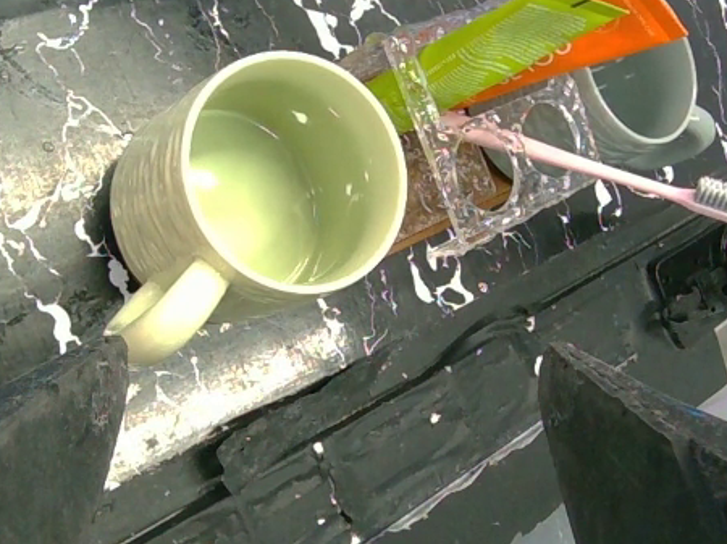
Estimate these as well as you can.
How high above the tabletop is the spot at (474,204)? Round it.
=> 4in
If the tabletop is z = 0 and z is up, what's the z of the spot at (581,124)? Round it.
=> 4in
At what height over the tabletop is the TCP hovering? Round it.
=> 8in
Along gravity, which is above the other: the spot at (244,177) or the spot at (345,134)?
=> The spot at (345,134)
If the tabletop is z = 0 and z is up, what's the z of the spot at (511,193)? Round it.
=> 4in
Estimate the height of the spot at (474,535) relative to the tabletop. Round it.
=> 0in
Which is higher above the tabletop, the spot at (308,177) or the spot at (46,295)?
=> The spot at (308,177)
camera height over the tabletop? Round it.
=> 13in
